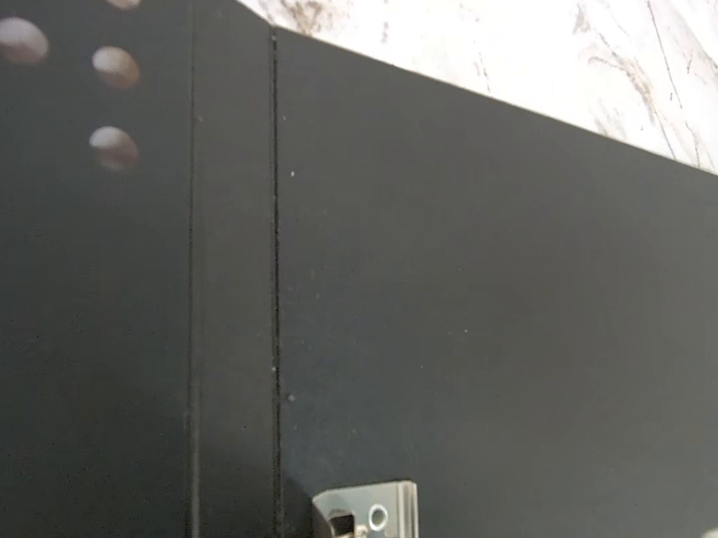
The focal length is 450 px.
Query: Give me the range from the camera to the spot at pixel (247, 100). Report lengths in cm.
Result: Roughly 10.6 cm from the viewpoint.
Query: Along the viewing direction, how far away is the spot at pixel (271, 159) (cm)?
Result: I'd estimate 10.6 cm.
Query: Give the depth of the spot at pixel (159, 23) relative to the camera. Report lengths in cm.
Result: Looks like 9.8 cm.
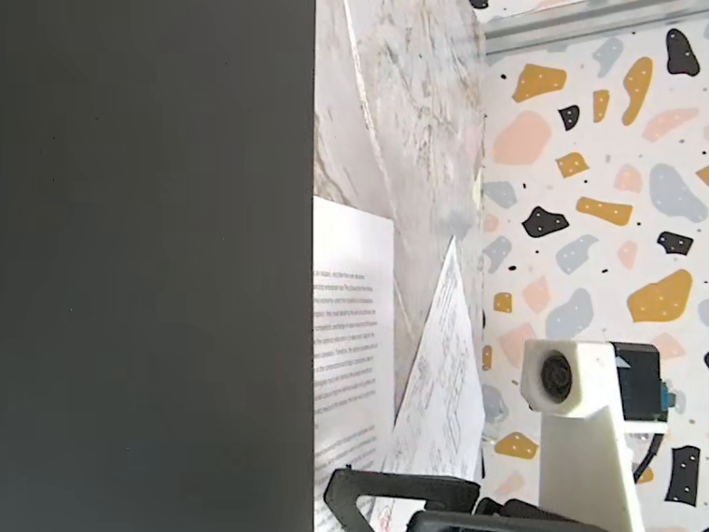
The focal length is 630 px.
Query: Give me the range from the camera to the spot at pixel (572, 468). Report lengths in cm.
Result: Roughly 30.4 cm from the viewpoint.
Query: Along the viewing direction, how far away is the spot at pixel (326, 63) (cm)?
Result: I'd estimate 33.1 cm.
Query: Give the depth of the spot at pixel (307, 82) relative to the camera. Report lengths in cm.
Result: Looks like 30.3 cm.
